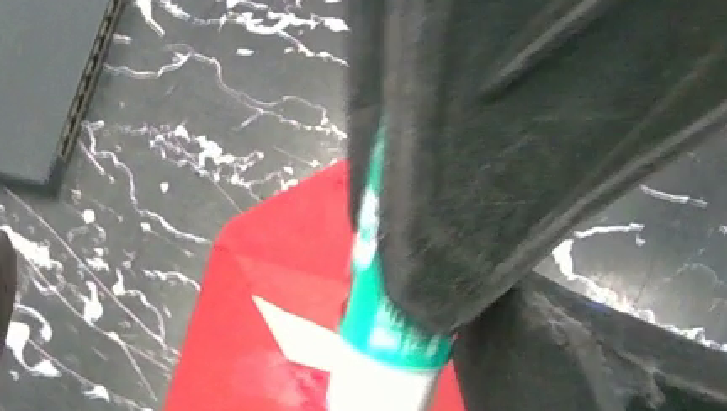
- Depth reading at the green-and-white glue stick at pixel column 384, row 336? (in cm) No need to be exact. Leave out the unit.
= 12
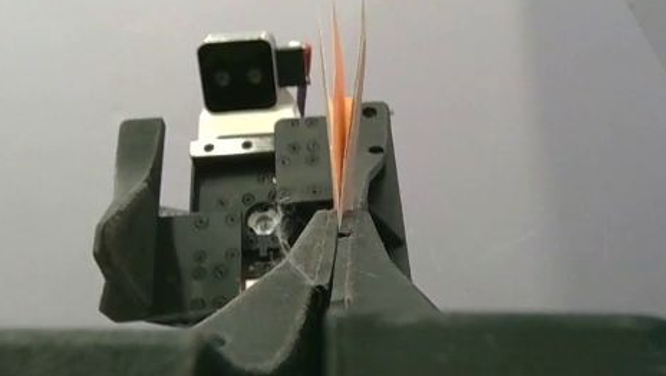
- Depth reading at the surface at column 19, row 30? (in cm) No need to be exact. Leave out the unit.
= 75
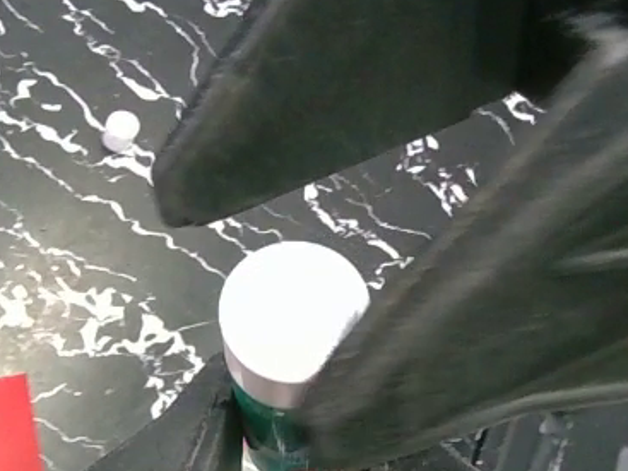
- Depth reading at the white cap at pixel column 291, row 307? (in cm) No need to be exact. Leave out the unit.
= 10
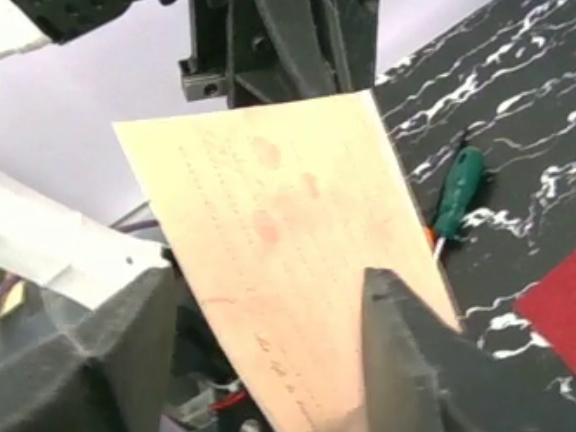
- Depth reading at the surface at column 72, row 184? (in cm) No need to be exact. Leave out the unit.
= 93
